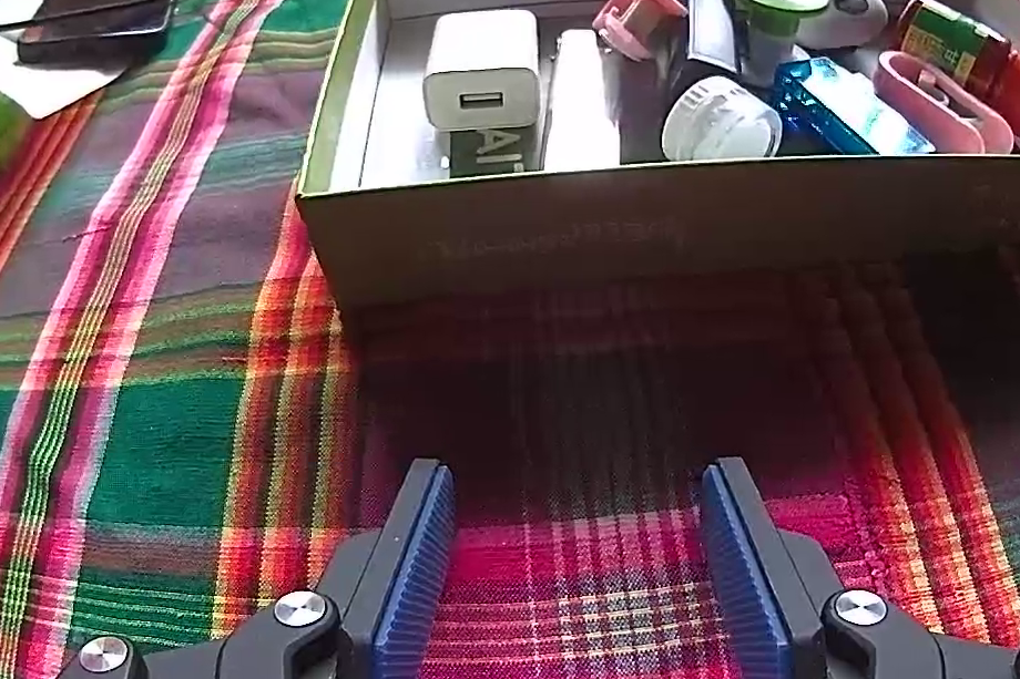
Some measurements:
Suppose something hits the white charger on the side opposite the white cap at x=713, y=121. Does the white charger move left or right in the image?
right
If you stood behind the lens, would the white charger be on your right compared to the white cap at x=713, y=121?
no
